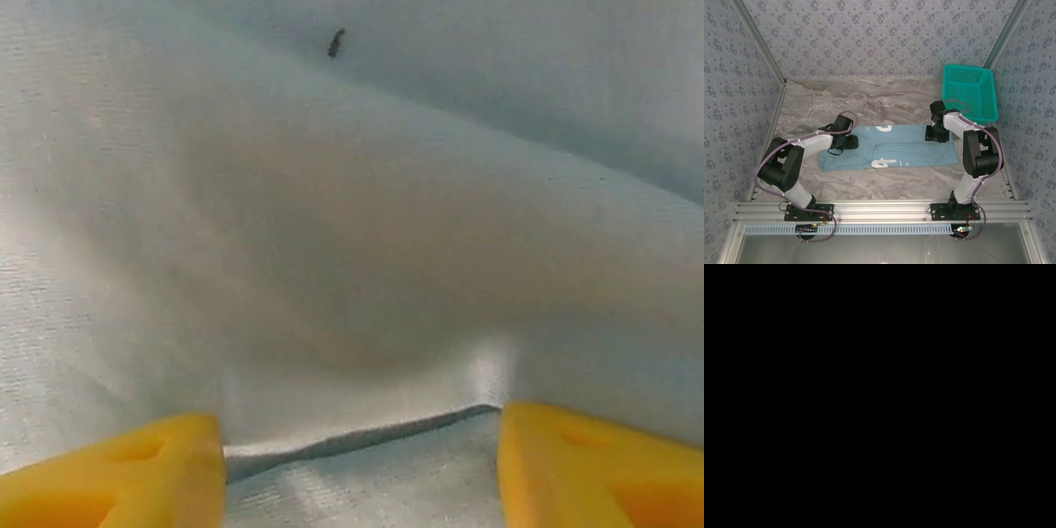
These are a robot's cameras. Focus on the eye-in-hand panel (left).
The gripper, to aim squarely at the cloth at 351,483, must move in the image down.
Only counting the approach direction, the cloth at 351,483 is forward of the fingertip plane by 0.7 centimetres.
